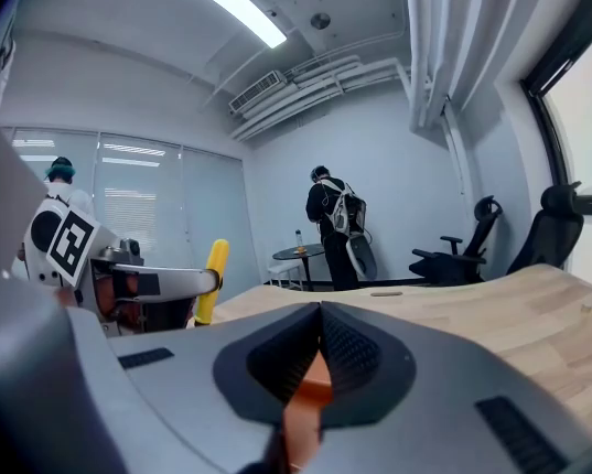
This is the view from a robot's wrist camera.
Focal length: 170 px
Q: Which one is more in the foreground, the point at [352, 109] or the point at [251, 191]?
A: The point at [352, 109].
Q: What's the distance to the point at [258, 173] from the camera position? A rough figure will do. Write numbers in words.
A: Two hundred seventy-four centimetres.
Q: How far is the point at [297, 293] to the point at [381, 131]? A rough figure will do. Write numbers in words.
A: Two hundred eight centimetres.
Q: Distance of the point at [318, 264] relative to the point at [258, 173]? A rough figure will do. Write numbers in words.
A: One hundred eighty centimetres.
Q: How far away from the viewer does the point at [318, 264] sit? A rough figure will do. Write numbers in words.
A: Two hundred thirty-nine centimetres.
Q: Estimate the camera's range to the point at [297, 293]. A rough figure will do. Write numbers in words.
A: Seventy-four centimetres.
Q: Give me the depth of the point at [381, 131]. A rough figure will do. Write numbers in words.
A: One hundred sixty-four centimetres.
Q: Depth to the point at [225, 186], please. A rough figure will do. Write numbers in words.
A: Two hundred forty-five centimetres.
